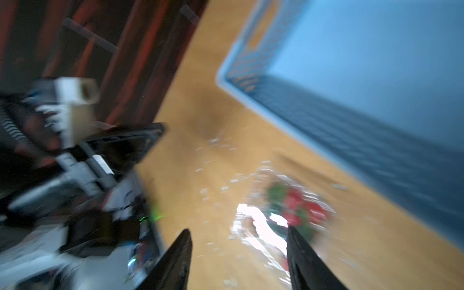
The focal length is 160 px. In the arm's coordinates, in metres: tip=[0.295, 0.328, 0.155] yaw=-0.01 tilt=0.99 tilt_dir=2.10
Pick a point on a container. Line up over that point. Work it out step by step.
Container: at (250, 220)
Where the gripper would land: (306, 221)
Offset right in the image ≈ -0.085 m
Offset up in the image ≈ -0.004 m
Image right, in the arm's axes = (cos(yaw), sin(yaw)) = (cos(-0.01), sin(-0.01)) = (1.000, -0.010)
Image up, in the arm's axes = (-sin(yaw), cos(yaw)) = (0.010, 1.000)
Move = offset right × image right + offset up × image up = -0.085 × (1.000, -0.010) + (-0.004) × (0.010, 1.000) = (-0.085, -0.003) m
New position = tip + move = (0.295, 0.328) + (-0.085, -0.003) = (0.210, 0.325) m
Distance to move = √((-0.085)² + (-0.003)²) = 0.085 m
Lined up before moving (within 0.02 m)? 0.085 ≥ 0.02, so no
